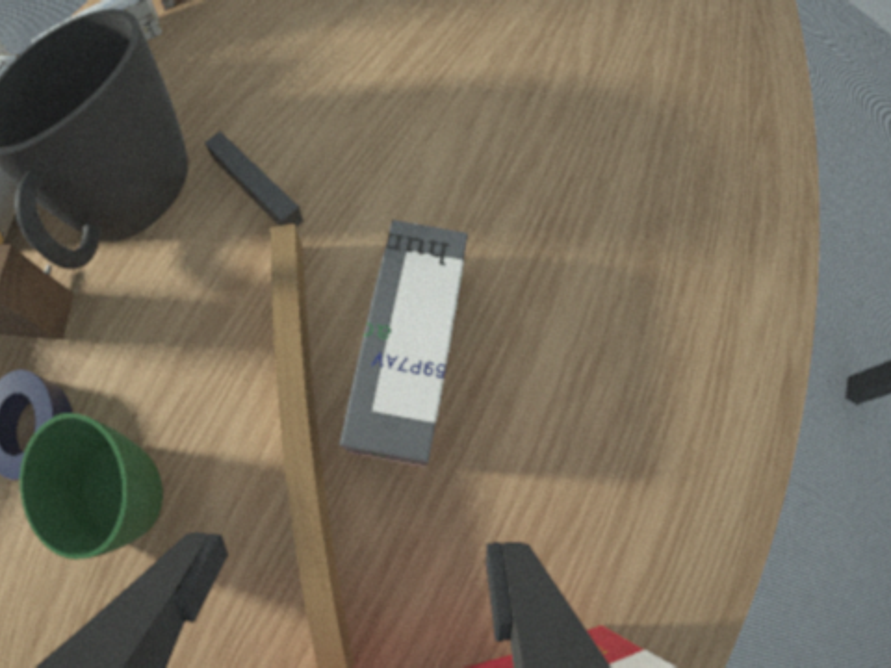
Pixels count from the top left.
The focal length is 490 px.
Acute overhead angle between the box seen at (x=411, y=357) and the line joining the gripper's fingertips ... 79 deg
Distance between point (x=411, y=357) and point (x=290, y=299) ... 60mm
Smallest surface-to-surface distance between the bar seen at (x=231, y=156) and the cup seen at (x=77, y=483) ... 122mm
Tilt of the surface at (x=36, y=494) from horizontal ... 86 deg
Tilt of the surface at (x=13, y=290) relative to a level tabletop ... 90 deg
